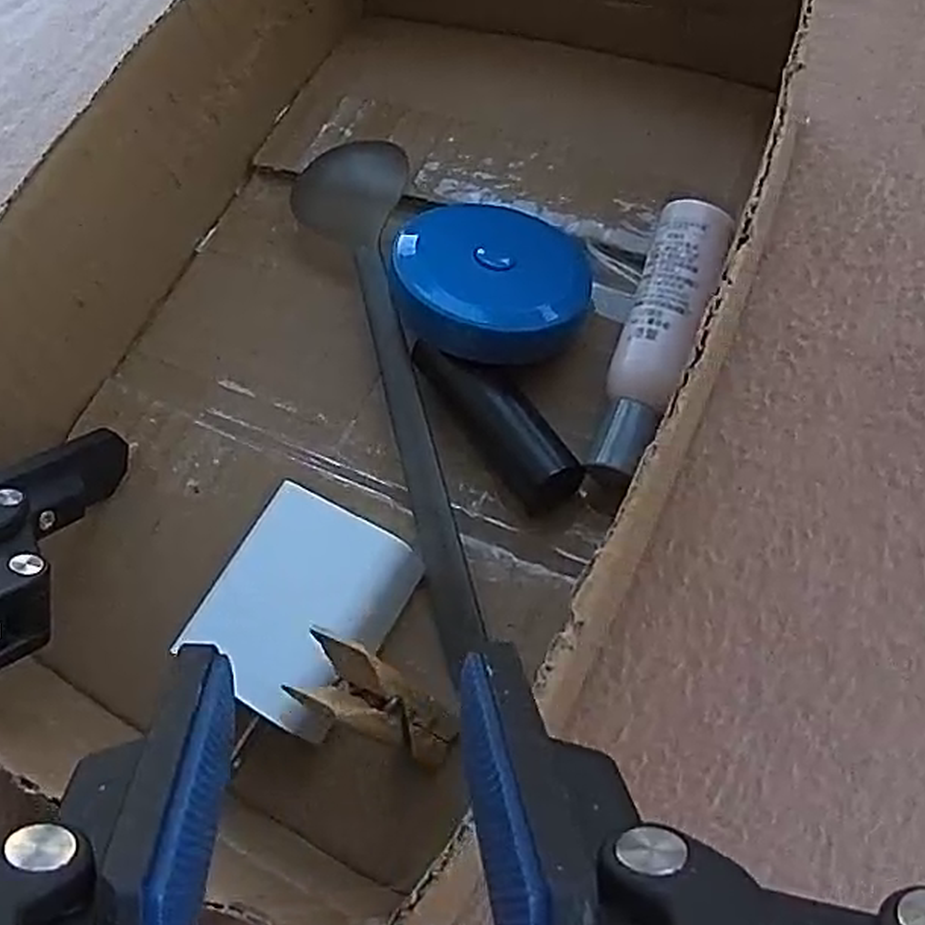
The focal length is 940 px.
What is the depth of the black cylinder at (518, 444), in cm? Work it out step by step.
Actual span: about 4.8 cm
Edge pixels: (437, 350), (568, 502)
Span in the image = sqrt((568 - 437)^2 + (502 - 350)^2) = 201 px
Depth = focal length * actual span / span in the image = 940 * 4.8 / 201 = 22.4 cm
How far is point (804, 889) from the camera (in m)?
0.162
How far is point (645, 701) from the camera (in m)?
0.191
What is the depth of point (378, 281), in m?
0.249
